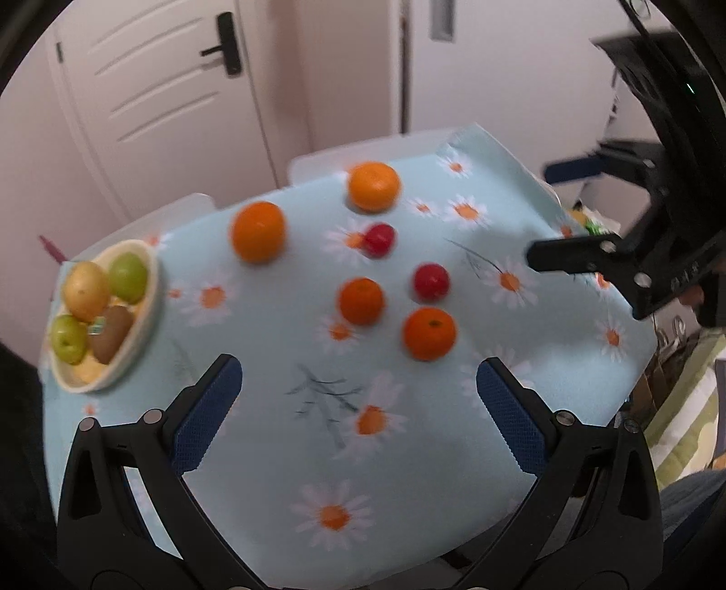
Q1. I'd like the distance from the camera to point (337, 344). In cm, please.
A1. About 21.1 centimeters.

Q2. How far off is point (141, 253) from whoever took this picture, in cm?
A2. About 23.5 centimeters.

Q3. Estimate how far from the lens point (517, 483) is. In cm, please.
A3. About 12.8 centimeters.

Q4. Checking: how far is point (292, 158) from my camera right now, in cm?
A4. About 106.3 centimeters.

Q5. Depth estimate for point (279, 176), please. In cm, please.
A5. About 111.5 centimeters.

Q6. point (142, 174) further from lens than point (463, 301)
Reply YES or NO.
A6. YES.

